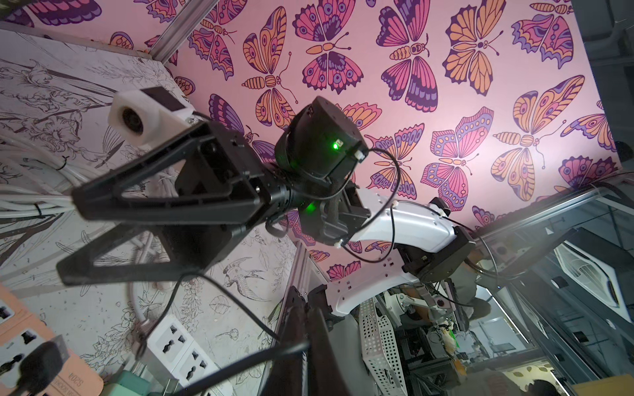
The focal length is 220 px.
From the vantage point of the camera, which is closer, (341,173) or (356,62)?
(341,173)

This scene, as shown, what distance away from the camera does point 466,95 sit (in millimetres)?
614

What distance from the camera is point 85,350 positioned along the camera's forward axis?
0.845 feet

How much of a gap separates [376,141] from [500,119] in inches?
13.37

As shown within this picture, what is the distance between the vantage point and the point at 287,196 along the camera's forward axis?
183 millimetres

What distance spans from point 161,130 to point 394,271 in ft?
1.434

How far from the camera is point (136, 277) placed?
14.6 centimetres

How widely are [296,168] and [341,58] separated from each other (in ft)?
1.749

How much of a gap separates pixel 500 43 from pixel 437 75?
0.153m

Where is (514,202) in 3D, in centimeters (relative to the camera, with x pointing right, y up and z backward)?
(65.9, -2.4, -70.2)

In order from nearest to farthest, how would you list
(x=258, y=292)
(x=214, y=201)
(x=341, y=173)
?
(x=214, y=201) < (x=341, y=173) < (x=258, y=292)

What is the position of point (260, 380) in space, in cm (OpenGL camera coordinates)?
(-8.9, -33.6, -42.7)

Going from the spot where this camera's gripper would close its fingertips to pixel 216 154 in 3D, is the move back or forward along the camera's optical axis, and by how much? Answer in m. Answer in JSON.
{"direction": "forward", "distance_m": 0.050}

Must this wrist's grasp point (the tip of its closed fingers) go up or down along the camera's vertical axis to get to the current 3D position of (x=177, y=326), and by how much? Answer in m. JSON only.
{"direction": "down", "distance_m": 0.131}

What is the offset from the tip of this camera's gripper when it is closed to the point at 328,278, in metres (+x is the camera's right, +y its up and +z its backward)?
(0.085, -0.266, -0.794)

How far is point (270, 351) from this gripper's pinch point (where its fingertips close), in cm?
2.1

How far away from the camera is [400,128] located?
663 mm

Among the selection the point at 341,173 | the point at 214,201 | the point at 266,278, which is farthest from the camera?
the point at 266,278

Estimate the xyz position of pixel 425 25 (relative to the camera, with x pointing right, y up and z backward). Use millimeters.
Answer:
(304, 404, -568)

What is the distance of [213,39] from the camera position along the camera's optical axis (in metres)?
0.640

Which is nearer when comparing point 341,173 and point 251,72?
point 341,173

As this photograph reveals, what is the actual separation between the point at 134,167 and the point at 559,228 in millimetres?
1031

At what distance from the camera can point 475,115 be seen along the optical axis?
2.062 ft

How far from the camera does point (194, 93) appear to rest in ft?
2.302

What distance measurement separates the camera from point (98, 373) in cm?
25.8

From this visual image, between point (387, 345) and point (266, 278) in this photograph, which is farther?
point (387, 345)

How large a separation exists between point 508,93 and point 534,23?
0.147 metres
